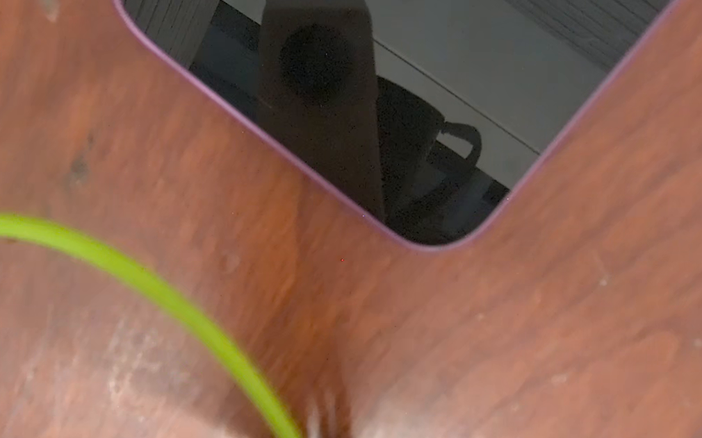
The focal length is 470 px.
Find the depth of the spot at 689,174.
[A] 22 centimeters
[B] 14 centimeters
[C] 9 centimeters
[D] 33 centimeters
C
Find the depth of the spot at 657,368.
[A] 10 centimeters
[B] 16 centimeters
A
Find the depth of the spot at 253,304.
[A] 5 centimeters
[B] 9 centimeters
B
